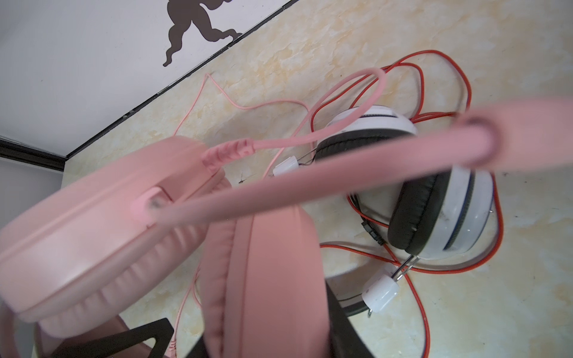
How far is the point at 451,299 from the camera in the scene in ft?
0.64

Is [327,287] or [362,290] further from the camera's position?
[362,290]

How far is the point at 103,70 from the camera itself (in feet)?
1.49

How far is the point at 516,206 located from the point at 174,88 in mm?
595

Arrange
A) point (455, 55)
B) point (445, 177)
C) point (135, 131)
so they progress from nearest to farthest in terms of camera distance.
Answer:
1. point (445, 177)
2. point (455, 55)
3. point (135, 131)

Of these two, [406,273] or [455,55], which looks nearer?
[406,273]

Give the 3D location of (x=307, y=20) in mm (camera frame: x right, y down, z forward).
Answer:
(56, -261, 375)

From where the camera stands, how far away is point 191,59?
483mm

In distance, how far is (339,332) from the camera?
6.1 cm

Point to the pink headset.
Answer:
[93,232]

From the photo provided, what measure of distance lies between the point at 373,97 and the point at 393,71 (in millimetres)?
59

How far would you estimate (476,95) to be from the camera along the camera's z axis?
237 millimetres

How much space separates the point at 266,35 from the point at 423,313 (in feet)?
1.54

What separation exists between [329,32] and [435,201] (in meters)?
0.32

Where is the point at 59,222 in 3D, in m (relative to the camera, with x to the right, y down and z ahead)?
(-0.083, 0.019, 0.077)

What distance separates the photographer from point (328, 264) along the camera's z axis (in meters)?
0.24

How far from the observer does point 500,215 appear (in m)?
0.20

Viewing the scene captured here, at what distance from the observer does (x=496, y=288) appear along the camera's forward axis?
7.36 inches

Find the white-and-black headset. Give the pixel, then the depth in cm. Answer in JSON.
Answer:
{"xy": [434, 198], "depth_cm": 14.7}
